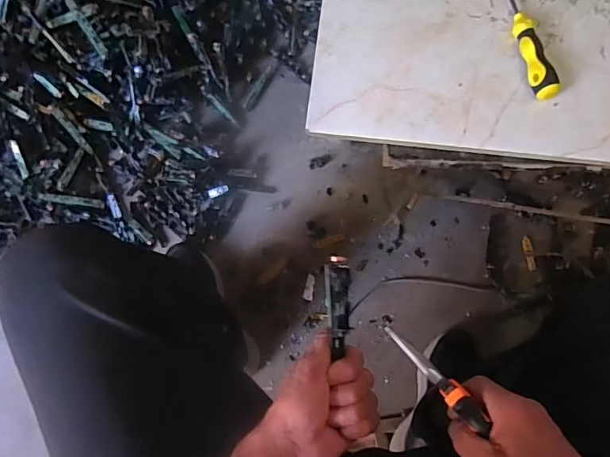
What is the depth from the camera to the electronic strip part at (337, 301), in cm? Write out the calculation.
Opposite edges: (335, 255), (339, 359)
True span parallel to the image plane ≈ 8.6 cm
Span in the image = √((339 − 335)² + (359 − 255)²) = 104 px
Focal length ≈ 460 px
Distance = focal length × true span ÷ span in the image = 460 × 8.6 ÷ 104 = 38.0 cm
